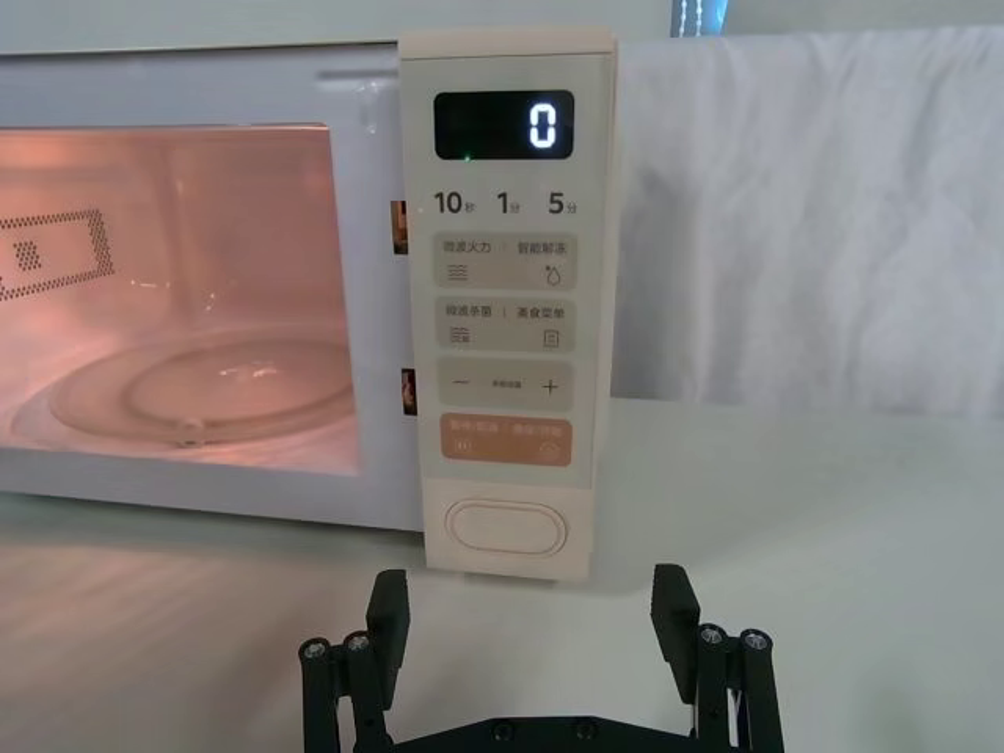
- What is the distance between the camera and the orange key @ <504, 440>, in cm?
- 27.5 centimeters
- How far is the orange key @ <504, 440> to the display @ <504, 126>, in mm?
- 129 millimeters
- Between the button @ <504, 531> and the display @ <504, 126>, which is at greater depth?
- the button
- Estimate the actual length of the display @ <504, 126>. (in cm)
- 5.3 centimeters
